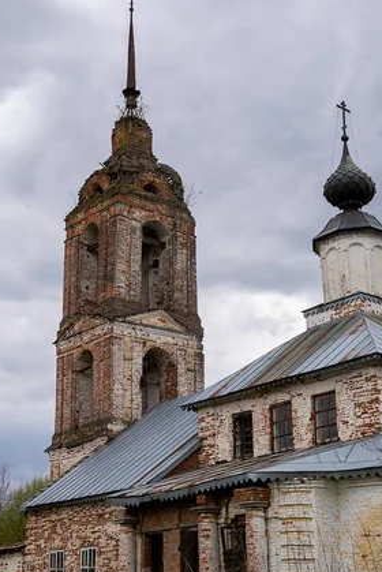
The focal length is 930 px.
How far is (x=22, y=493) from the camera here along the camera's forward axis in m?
47.8

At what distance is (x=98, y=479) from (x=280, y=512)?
29.1 feet

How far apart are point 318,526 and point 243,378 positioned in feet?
17.4

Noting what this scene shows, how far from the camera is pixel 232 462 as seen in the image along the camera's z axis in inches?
747

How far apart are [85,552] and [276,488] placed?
8010 mm

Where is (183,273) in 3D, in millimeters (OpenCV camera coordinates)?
(-248, -404, 30456)

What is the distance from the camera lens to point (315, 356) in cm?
1800

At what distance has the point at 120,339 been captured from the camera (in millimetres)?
27844

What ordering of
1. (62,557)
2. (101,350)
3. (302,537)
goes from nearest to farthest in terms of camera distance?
(302,537) < (62,557) < (101,350)

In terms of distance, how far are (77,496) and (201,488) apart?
6785 millimetres

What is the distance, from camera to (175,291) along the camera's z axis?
2997 centimetres

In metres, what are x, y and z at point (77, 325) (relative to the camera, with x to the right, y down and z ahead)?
(-3.65, 1.27, 29.58)

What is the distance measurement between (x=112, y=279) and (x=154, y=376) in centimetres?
365

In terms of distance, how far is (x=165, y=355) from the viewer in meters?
29.2

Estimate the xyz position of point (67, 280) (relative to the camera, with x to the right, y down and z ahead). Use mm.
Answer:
(-4158, -183, 31063)

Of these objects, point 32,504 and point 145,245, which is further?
point 145,245

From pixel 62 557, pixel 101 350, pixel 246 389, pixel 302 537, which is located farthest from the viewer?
pixel 101 350

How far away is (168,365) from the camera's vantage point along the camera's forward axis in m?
29.1

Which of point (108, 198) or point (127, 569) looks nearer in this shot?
point (127, 569)

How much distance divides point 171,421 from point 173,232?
8.02 metres

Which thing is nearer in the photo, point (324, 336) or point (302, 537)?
point (302, 537)

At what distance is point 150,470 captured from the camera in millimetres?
21124

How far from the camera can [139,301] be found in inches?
1138
